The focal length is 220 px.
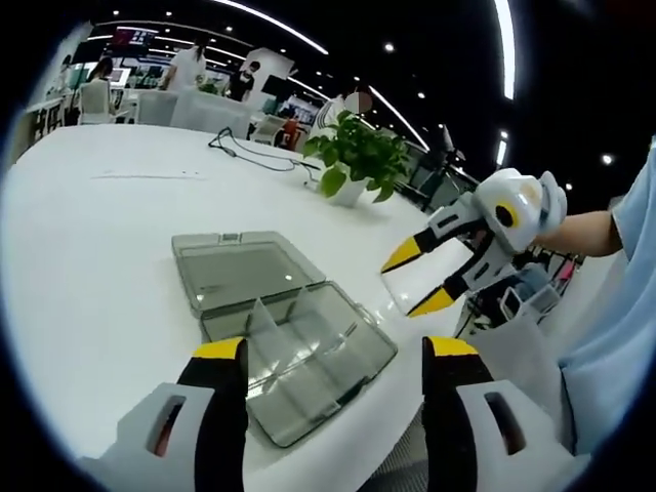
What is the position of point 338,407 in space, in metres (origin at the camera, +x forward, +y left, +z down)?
(0.120, -0.004, 0.114)

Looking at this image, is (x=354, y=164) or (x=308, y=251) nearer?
(x=308, y=251)

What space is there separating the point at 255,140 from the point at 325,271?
2759mm

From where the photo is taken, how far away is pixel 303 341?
21.5cm

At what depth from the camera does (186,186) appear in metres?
0.349

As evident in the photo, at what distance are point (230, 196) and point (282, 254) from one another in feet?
0.711

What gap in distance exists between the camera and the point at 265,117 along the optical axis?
2.390 meters

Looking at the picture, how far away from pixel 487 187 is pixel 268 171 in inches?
25.21

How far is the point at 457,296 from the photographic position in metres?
0.185

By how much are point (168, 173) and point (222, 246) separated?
29.9 cm

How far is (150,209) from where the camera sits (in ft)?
0.803

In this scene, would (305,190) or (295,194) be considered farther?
(305,190)

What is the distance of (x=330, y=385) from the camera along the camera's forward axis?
181 millimetres

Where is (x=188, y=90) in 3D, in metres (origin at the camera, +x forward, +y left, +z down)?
(0.637, 0.679, -0.721)

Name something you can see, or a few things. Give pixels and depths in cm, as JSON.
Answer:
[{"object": "box", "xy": [309, 343], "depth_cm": 21.5}]

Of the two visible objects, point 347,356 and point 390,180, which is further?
point 390,180

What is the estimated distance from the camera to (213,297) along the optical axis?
0.171 meters

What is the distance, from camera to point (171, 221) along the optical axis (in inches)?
9.98
